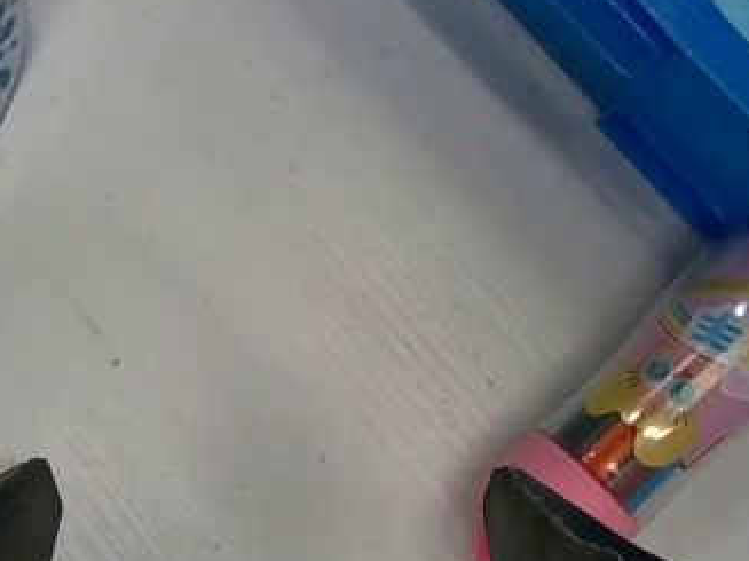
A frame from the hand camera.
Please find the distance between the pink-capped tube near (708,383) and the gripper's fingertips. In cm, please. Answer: approx 15 centimeters
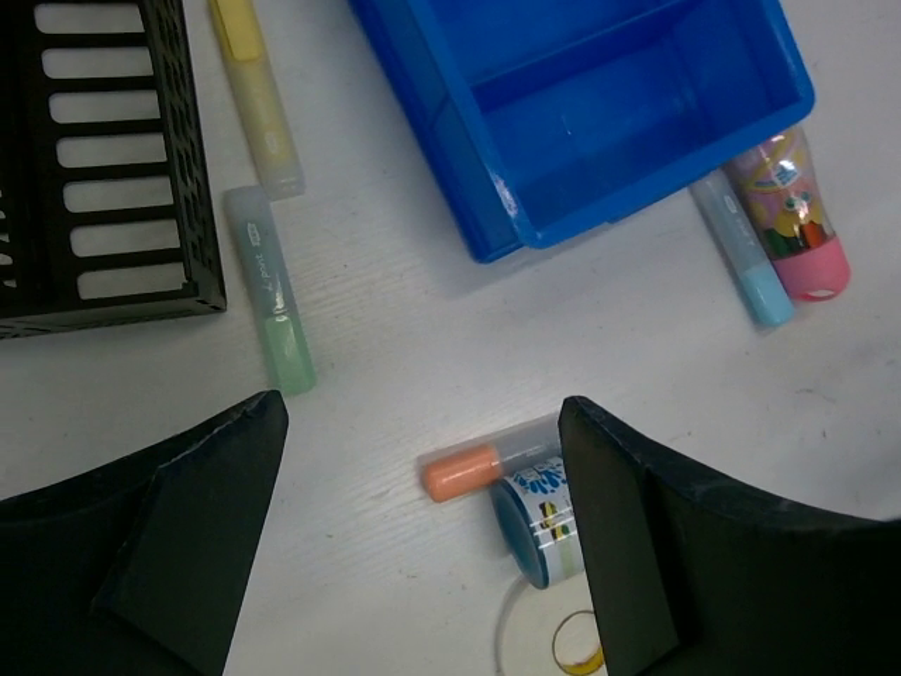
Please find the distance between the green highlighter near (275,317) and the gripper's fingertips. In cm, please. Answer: approx 18 centimeters
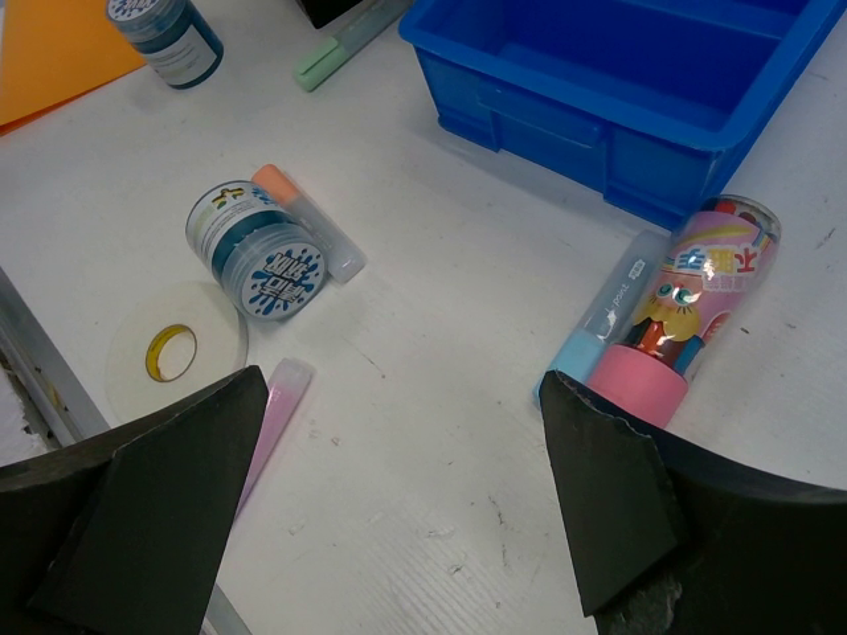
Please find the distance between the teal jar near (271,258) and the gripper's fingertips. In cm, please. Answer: approx 18 centimeters
